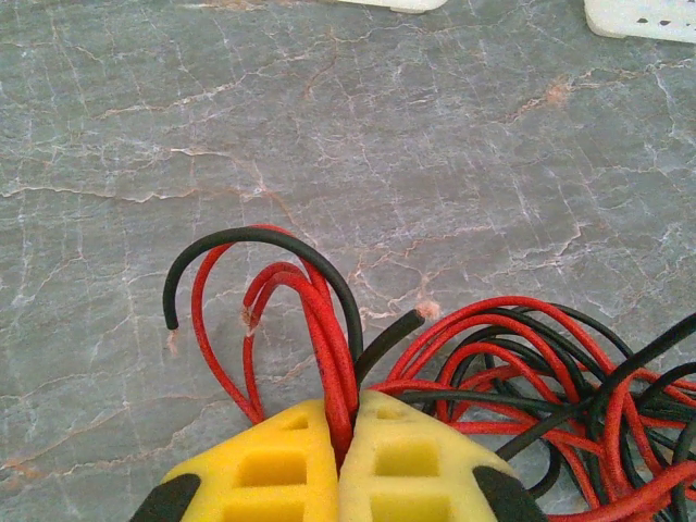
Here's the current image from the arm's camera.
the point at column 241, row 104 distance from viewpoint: 187 mm
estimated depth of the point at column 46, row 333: 149 mm
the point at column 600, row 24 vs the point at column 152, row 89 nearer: the point at column 152, row 89
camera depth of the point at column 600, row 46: 226 mm
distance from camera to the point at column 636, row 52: 228 mm
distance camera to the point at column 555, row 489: 153 mm
